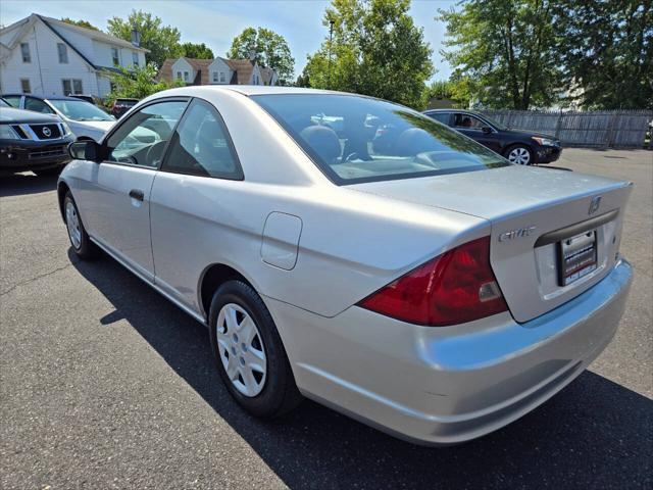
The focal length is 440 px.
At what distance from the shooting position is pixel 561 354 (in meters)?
1.72

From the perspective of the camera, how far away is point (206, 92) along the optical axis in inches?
103

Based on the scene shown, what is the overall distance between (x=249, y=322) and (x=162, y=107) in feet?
5.86

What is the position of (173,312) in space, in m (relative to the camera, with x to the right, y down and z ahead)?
(-1.17, 0.52, 3.39)

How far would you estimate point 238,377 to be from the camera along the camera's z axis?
7.39 ft

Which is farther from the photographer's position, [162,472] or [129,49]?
[129,49]

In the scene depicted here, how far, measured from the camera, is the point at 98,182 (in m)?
3.46

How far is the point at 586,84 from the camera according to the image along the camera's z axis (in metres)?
27.6

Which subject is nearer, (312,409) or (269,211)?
(269,211)

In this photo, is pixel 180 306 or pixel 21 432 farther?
pixel 180 306

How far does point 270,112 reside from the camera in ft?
7.39

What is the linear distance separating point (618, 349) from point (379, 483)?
2038 mm

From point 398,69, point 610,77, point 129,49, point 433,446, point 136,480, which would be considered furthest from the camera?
point 129,49

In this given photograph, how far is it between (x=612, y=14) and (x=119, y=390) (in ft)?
107

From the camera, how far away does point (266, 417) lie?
2.15m

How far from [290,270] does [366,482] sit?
0.95 m

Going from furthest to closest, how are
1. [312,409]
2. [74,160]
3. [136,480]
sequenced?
[74,160], [312,409], [136,480]

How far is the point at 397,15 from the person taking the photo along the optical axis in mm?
34406

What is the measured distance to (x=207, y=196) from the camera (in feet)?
7.48

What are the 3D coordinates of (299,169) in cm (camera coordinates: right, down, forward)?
(-12, -33, 192)

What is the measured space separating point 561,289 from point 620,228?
0.72 metres

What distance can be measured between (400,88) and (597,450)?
3593 centimetres

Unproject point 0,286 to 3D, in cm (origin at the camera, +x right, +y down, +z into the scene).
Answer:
(-283, 36, 385)
